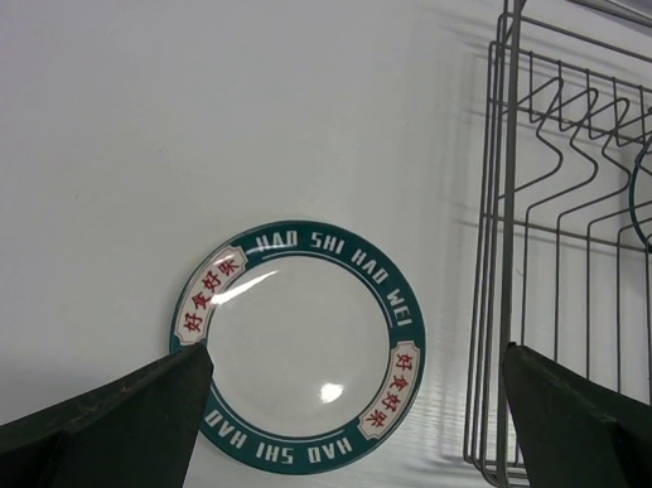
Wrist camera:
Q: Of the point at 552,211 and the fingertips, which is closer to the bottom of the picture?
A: the fingertips
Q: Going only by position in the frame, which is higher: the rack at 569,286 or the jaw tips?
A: the rack at 569,286
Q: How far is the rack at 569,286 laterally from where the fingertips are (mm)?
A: right 177 millimetres
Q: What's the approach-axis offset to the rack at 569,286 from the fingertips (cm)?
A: 20 centimetres
